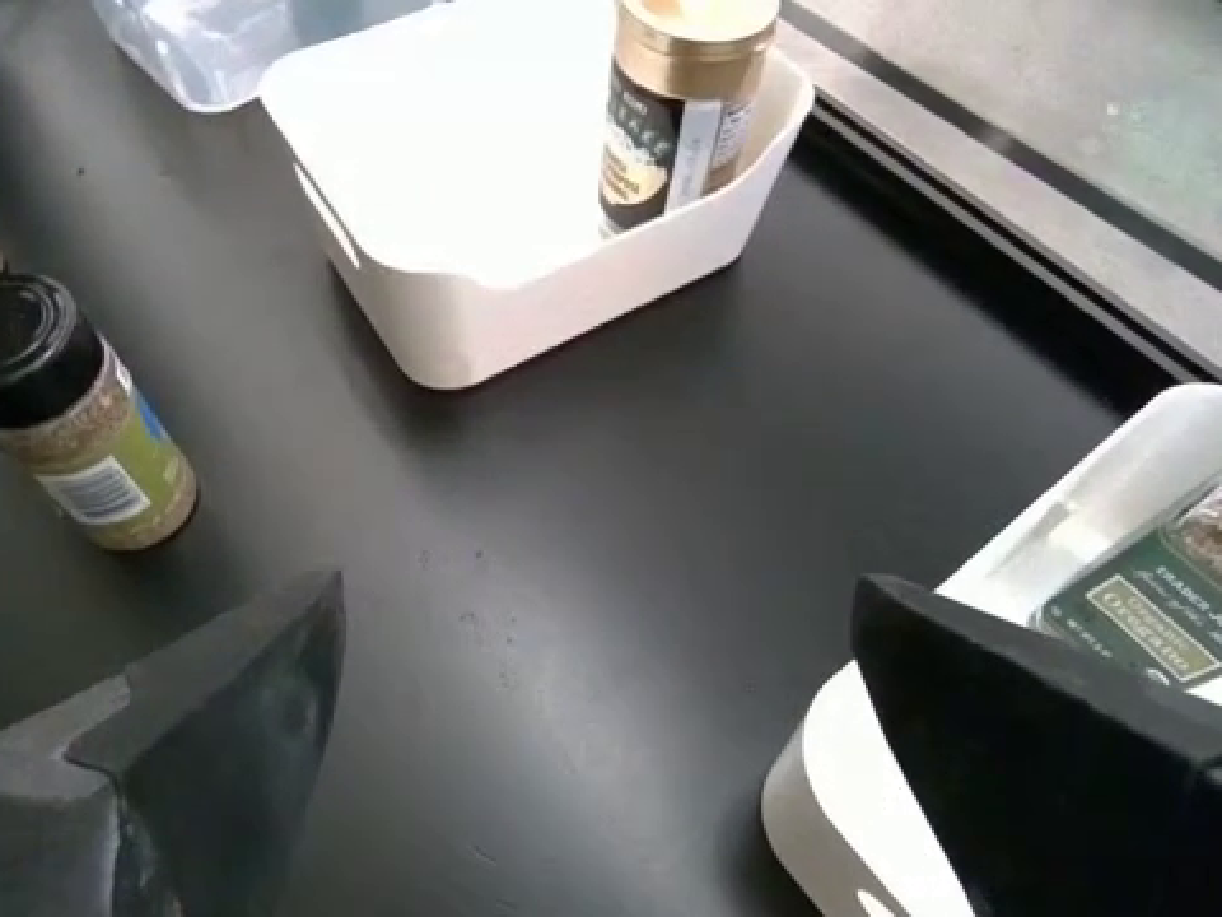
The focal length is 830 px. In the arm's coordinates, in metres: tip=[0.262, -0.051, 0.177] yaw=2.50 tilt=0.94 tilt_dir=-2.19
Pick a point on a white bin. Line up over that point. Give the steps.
White bin: at (441, 113)
Where the gripper would land: (582, 841)
Gap right in the picture ≈ -0.058 m
Gap up in the picture ≈ 0.302 m
Picture right, in the arm's axes = (cos(yaw), sin(yaw)) = (cos(2.50), sin(2.50)) = (-0.801, 0.598)
Picture up, in the arm's axes = (-sin(yaw), cos(yaw)) = (-0.598, -0.801)
Move = gap right × picture right + gap up × picture up = -0.058 × (-0.801, 0.598) + 0.302 × (-0.598, -0.801) = (-0.134, -0.277) m
Target = tip + move = (0.262, -0.051) + (-0.134, -0.277) = (0.128, -0.328) m
Length of the move = √((-0.134)² + (-0.277)²) = 0.308 m
Lined up to begin with (within 0.02 m)? 0.308 ≥ 0.02, so no
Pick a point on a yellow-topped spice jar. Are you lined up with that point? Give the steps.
Yellow-topped spice jar: at (688, 47)
Where the gripper would land: (582, 841)
Gap right in the picture ≈ 0.041 m
Gap up in the picture ≈ 0.241 m
Picture right, in the arm's axes = (cos(yaw), sin(yaw)) = (cos(2.50), sin(2.50)) = (-0.801, 0.598)
Picture up, in the arm's axes = (-sin(yaw), cos(yaw)) = (-0.598, -0.801)
Move = gap right × picture right + gap up × picture up = 0.041 × (-0.801, 0.598) + 0.241 × (-0.598, -0.801) = (-0.177, -0.169) m
Target = tip + move = (0.262, -0.051) + (-0.177, -0.169) = (0.085, -0.220) m
Length of the move = √((-0.177)² + (-0.169)²) = 0.245 m
Lined up (within 0.02 m)? 0.245 ≥ 0.02, so no
